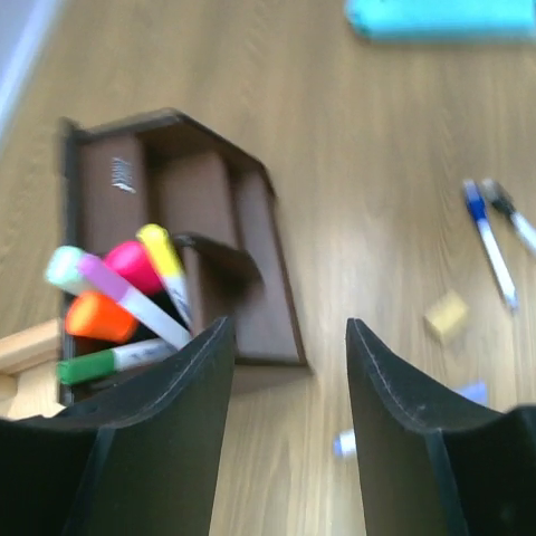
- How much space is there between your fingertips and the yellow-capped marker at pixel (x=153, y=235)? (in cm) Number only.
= 12.9
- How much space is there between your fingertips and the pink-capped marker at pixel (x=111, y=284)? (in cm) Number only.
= 13.5
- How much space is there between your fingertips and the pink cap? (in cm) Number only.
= 13.7
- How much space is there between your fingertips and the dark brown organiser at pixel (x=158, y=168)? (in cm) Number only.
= 23.6
